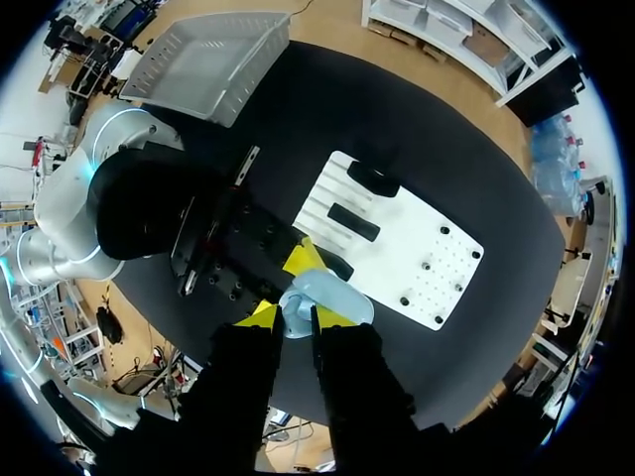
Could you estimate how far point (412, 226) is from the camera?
~10.6 in
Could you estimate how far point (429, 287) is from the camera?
~10.6 in
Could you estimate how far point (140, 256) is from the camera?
~4.3 in
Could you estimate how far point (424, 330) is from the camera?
~11.0 in
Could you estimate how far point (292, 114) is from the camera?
~11.3 in
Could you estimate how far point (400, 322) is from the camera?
~11.2 in
